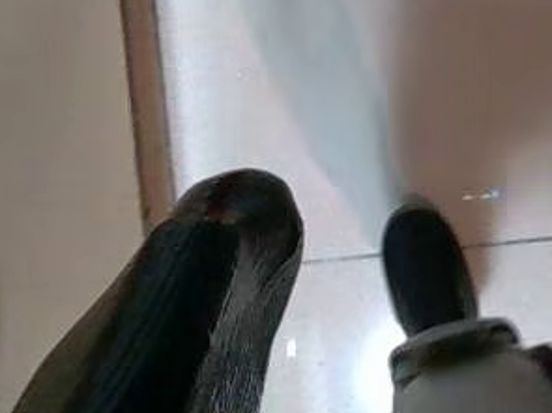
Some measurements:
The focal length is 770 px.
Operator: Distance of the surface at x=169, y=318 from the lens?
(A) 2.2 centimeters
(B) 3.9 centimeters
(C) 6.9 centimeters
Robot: C
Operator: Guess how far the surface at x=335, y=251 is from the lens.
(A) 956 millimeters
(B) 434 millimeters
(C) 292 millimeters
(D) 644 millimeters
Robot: D
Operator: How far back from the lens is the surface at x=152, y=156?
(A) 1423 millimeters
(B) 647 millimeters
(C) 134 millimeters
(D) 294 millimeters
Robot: B
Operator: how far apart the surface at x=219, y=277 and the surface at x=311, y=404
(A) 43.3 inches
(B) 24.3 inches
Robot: B
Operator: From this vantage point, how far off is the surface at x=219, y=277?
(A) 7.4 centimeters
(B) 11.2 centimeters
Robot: A
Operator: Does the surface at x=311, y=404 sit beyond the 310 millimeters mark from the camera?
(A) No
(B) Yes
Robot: B
